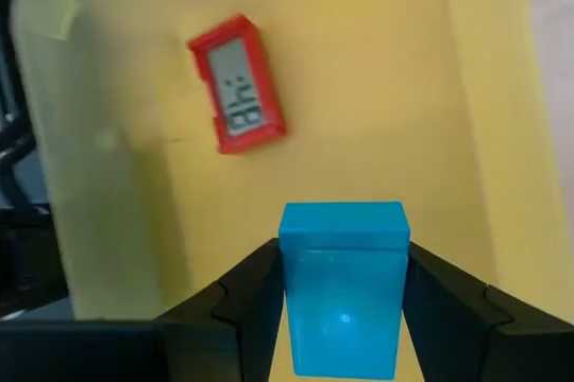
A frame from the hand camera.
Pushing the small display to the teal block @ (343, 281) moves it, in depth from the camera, closer
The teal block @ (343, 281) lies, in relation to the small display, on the right side of it in the image.
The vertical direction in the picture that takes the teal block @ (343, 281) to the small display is up.
